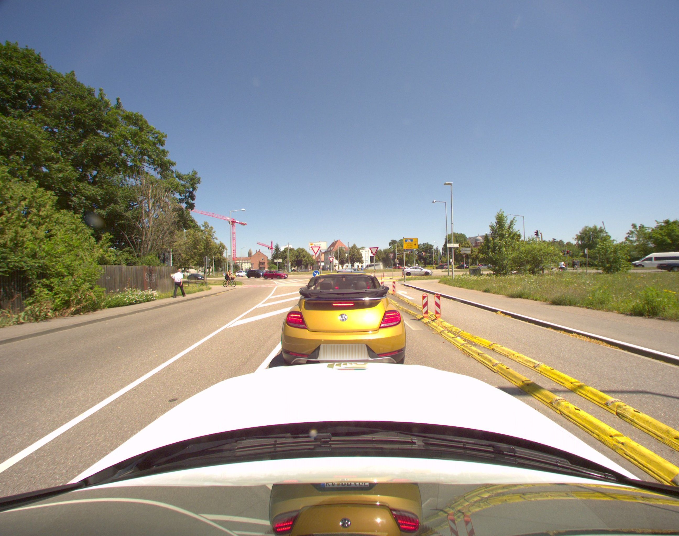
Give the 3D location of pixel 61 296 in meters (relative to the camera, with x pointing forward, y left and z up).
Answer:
(9.68, 10.77, -1.12)

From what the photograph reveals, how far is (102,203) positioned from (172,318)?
11675mm

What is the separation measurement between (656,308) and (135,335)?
1303 centimetres

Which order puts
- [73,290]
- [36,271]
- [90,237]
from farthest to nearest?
[90,237] > [73,290] > [36,271]

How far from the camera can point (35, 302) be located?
9.17m

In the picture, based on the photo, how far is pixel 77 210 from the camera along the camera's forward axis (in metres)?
15.1

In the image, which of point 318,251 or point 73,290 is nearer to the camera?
point 73,290

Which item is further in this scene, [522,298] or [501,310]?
[522,298]

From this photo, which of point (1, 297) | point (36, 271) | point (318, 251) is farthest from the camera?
point (318, 251)

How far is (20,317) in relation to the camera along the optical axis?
8304 millimetres

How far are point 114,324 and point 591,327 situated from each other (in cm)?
1347

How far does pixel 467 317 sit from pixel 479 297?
4.04m

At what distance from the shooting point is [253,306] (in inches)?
436

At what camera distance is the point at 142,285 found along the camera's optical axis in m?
15.0

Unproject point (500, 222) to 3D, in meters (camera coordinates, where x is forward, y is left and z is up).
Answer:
(23.32, -14.38, 4.03)

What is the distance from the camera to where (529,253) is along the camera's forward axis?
76.8 feet

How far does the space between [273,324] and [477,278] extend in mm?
17570

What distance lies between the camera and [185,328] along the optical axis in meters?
7.11

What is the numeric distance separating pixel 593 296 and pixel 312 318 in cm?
923

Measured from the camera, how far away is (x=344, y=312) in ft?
11.5

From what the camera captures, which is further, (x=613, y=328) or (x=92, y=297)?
(x=92, y=297)

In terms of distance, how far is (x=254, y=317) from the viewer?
831 centimetres

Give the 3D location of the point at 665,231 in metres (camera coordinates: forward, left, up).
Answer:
(42.73, -54.00, 5.86)
